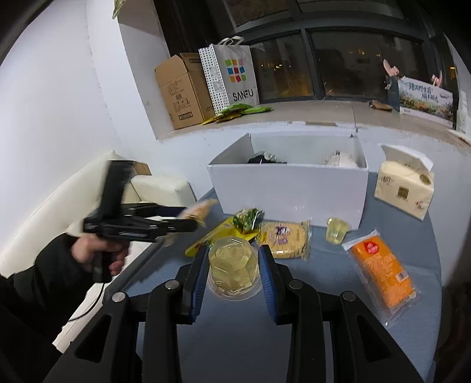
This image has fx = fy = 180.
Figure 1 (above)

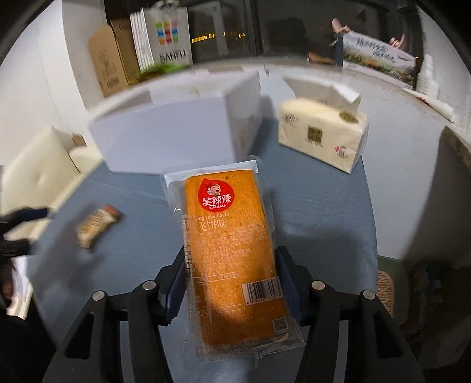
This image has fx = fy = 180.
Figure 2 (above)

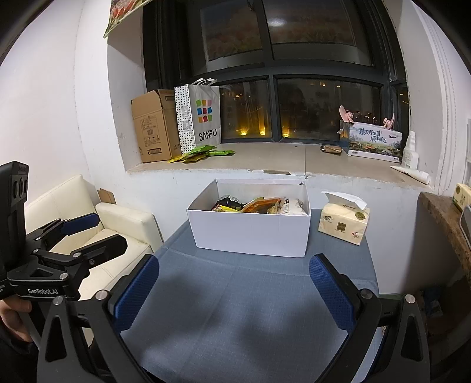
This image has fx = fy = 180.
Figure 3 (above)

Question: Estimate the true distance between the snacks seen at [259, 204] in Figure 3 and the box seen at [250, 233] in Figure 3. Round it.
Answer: Best guess: 11 centimeters.

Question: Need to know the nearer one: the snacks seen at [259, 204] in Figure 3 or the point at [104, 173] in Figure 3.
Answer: The snacks seen at [259, 204] in Figure 3 is nearer.

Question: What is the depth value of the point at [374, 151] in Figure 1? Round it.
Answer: Close to 35 centimeters.

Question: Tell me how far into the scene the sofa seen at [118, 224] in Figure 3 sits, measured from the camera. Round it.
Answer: That's 102 centimeters.

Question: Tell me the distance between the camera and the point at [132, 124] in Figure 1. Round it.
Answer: Roughly 94 centimeters.

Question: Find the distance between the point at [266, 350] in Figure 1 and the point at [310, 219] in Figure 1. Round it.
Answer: About 23 centimeters, straight-line.

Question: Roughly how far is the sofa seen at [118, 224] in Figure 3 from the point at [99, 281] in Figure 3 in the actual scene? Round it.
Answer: approx 45 centimeters

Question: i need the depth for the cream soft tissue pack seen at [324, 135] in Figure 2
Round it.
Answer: It's 22 centimeters away.

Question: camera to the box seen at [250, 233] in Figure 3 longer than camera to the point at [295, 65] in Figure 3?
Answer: no

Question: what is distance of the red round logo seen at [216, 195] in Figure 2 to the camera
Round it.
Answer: Roughly 11 centimeters from the viewpoint.

